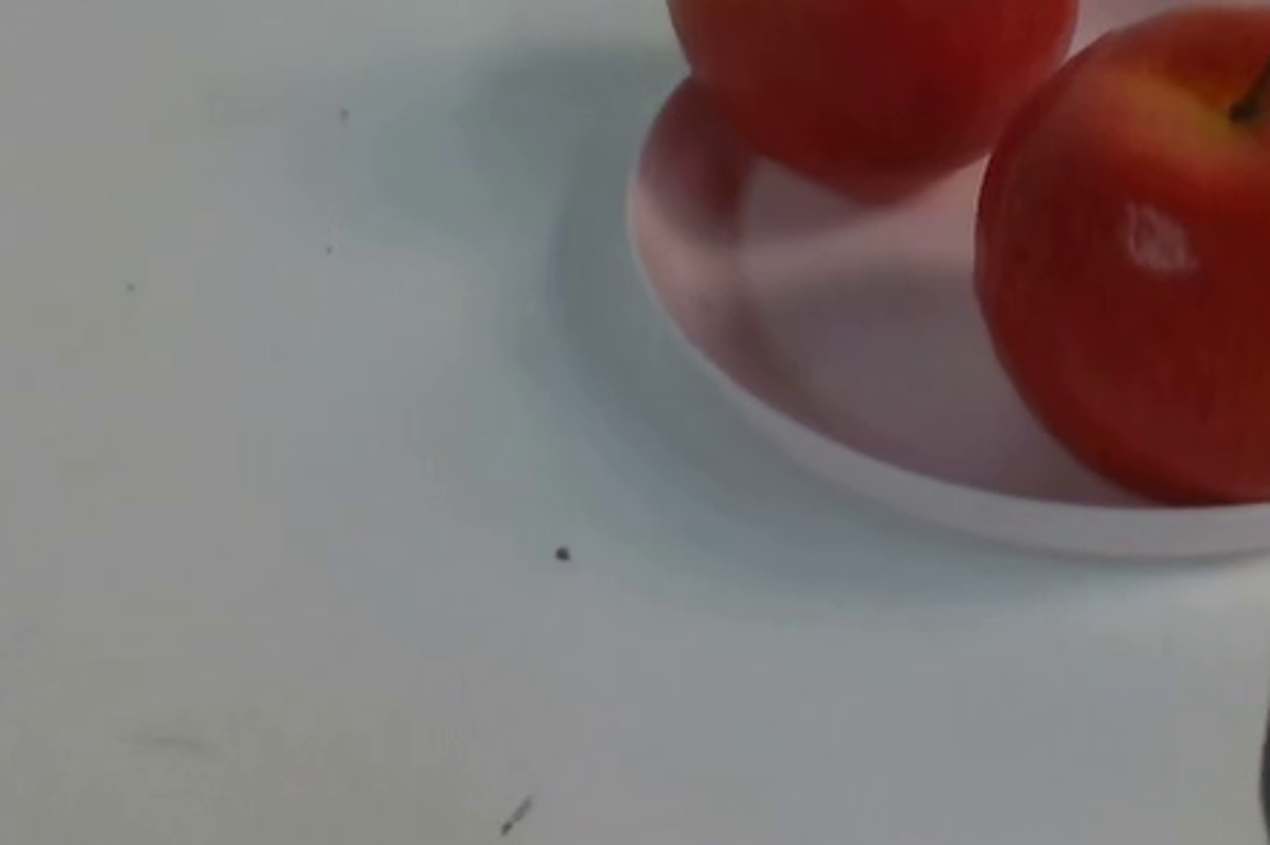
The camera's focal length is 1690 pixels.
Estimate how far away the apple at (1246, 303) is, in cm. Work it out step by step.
Physical size ~ 7.6 cm
Edges: (1246, 6), (1246, 499)
Apparent size = 499 - 6 = 493 px
Distance = focal length * physical size / apparent size = 1690 * 7.6 / 493 = 26.1 cm
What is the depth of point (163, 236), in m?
0.359
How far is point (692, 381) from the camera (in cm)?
31.6
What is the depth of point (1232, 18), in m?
0.264
